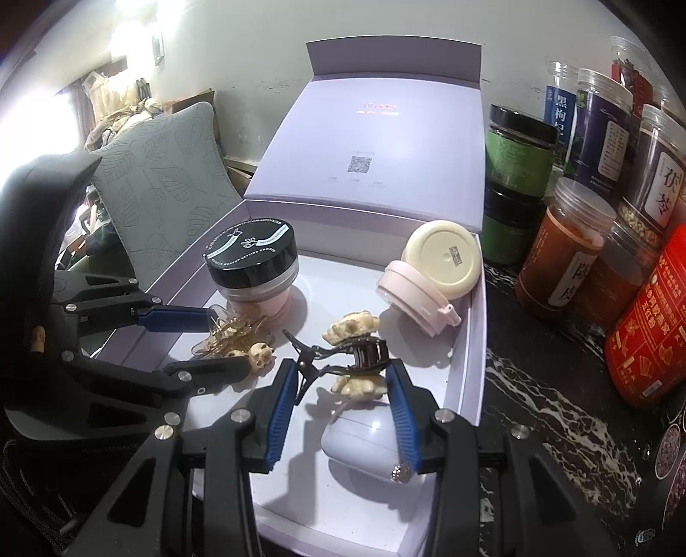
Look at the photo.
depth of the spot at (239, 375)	146 mm.
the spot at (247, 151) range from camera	791 mm.
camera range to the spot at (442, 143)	204 mm.
